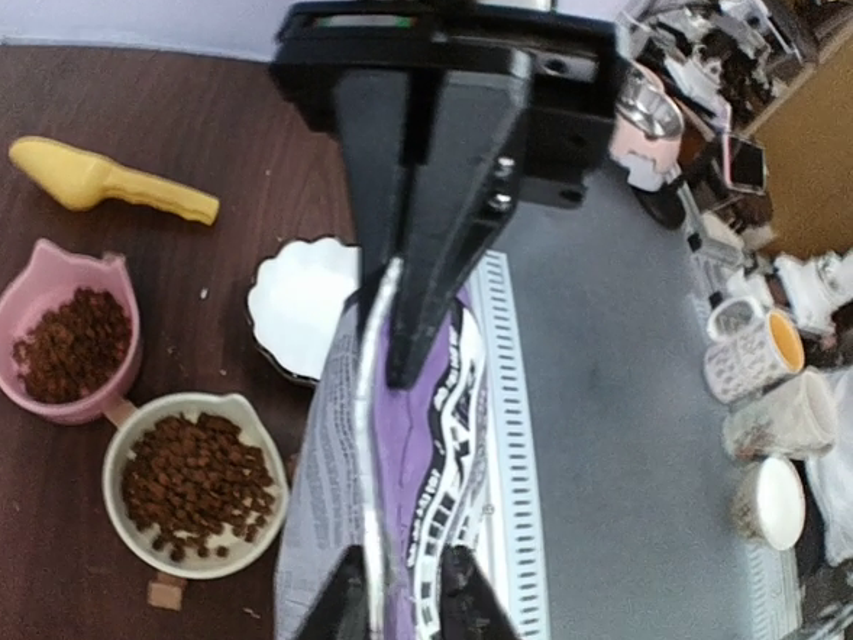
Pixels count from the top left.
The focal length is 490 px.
Please estimate how far the pink bowl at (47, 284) lies ahead of the gripper tips along its pointing axis.
Options: 0.403 m | 0.239 m
0.239 m

Does the pink bowl appear on the left or right relative to the tool tip?
Options: right | left
left

